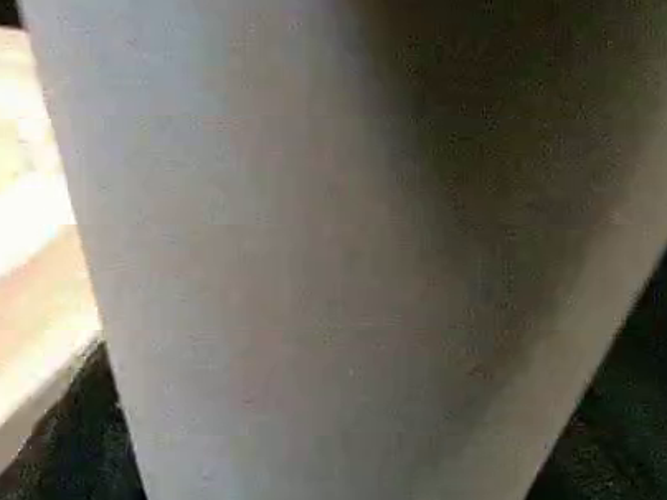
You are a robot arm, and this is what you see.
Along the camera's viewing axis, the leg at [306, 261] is 1.8 inches out.
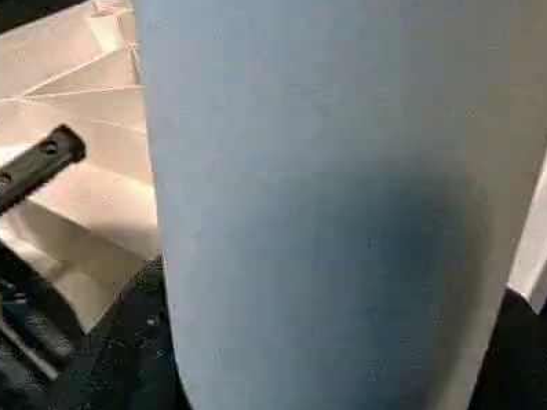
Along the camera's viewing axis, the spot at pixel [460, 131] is 1.9 inches out.
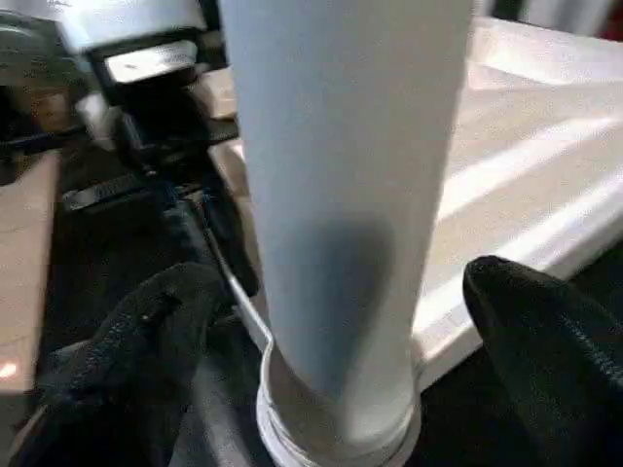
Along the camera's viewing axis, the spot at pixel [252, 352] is 7.8 inches out.
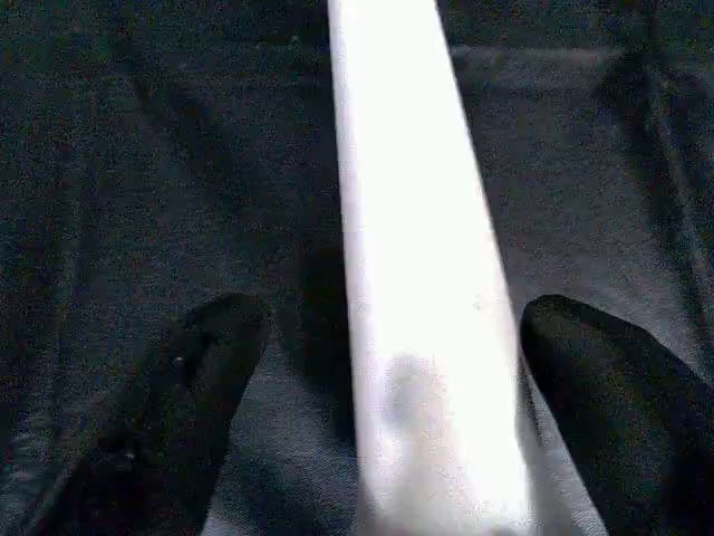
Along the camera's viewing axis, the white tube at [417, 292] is 3.3 inches out.
